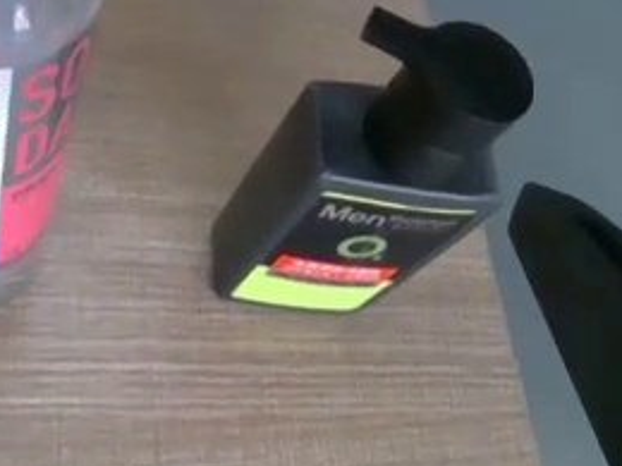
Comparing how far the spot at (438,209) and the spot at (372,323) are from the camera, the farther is the spot at (372,323).
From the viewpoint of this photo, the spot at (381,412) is 32.1 cm away.
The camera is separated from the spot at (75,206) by 29.7 cm.
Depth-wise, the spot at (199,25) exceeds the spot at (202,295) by 5.4 cm.
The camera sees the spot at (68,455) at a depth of 25.6 cm.
